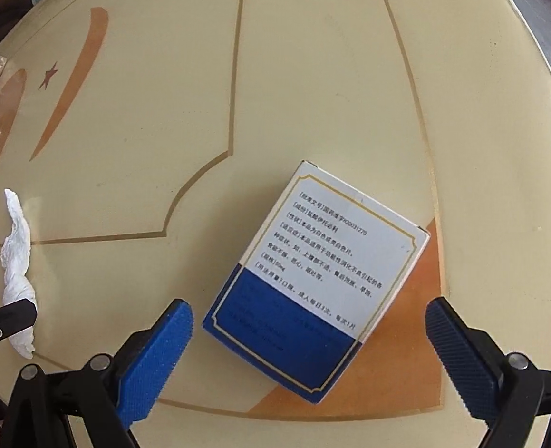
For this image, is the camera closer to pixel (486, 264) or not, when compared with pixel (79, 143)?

yes

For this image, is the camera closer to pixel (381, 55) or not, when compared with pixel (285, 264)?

no

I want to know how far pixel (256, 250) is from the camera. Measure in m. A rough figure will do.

0.12

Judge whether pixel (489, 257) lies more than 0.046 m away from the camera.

yes

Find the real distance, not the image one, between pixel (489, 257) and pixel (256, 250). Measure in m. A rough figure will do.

0.11

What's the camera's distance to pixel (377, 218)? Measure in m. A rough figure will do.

0.11

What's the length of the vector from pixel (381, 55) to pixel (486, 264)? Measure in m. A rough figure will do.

0.13

